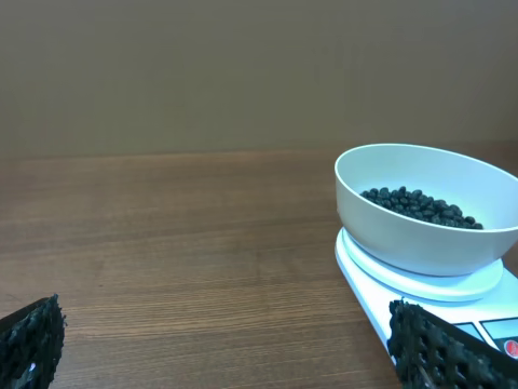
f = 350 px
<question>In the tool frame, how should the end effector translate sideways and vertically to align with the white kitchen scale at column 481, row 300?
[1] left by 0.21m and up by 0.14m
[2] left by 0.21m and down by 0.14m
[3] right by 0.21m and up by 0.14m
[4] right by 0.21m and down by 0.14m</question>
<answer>4</answer>
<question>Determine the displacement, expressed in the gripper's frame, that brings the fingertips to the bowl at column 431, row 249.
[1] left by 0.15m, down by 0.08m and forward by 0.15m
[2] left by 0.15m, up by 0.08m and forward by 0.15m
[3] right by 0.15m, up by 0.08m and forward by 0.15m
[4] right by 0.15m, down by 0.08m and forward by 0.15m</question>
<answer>4</answer>
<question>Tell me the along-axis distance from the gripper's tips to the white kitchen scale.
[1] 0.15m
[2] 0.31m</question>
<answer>1</answer>
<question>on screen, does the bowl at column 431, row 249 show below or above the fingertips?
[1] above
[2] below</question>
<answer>1</answer>
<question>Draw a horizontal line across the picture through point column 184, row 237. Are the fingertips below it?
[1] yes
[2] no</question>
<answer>1</answer>
